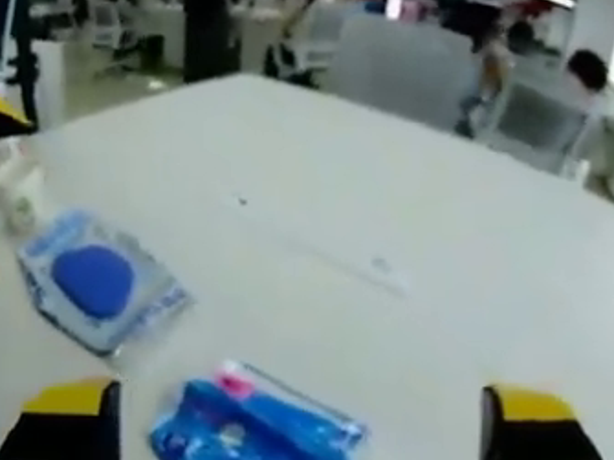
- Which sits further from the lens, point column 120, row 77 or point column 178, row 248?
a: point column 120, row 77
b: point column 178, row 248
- a
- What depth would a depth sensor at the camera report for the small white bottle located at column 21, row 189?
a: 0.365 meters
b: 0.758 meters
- a
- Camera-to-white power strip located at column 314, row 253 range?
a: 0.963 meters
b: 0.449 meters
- b
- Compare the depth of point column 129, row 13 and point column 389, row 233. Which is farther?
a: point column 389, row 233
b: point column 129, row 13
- b
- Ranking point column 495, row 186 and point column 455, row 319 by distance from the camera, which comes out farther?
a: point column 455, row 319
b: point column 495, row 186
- b
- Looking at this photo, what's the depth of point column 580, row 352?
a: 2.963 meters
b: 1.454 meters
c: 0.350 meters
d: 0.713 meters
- c
